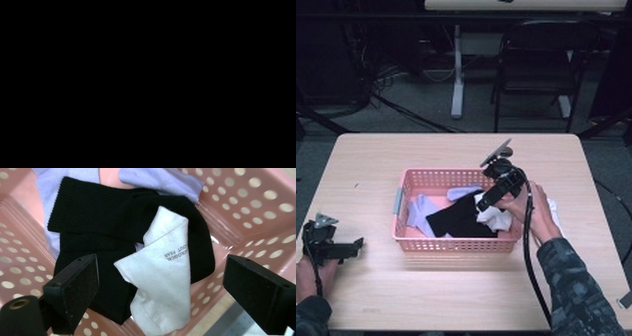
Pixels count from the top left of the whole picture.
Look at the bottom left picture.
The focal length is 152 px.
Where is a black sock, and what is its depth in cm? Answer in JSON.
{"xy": [101, 227], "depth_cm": 16.1}
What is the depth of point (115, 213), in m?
0.162
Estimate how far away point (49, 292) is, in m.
0.060
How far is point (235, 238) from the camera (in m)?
0.178
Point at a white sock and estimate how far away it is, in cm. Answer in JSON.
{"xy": [162, 276], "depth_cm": 13.2}
